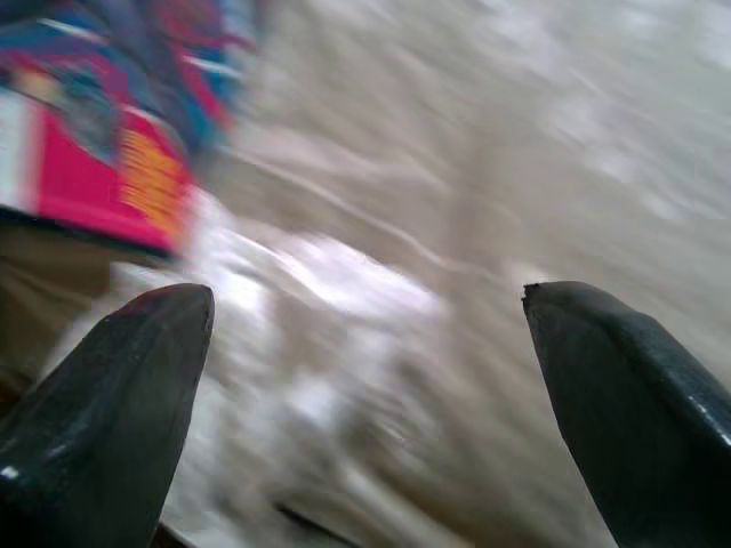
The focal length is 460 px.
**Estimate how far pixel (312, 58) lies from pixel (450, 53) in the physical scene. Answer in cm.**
My estimate is 5.5 centimetres.

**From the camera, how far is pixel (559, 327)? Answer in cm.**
Roughly 8.8 centimetres from the viewpoint.

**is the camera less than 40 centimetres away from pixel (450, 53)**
yes

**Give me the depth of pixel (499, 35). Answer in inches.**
I'd estimate 7.2 inches.

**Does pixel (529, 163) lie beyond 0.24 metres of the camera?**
no

